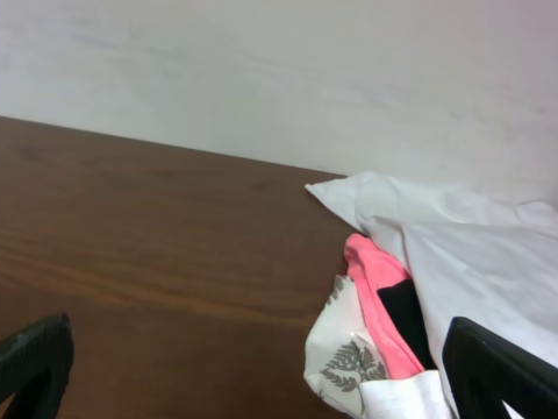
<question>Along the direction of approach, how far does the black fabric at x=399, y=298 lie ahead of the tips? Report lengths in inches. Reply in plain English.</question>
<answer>Ignoring sideways offset, the black fabric at x=399, y=298 is ahead of the fingertips along the tool axis by 7.7 in.</answer>
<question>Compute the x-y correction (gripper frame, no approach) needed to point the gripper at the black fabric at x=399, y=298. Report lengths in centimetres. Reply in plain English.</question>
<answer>To line the gripper up with the black fabric at x=399, y=298 in its own frame, it should move 12.2 cm to the right and 13.7 cm down.</answer>
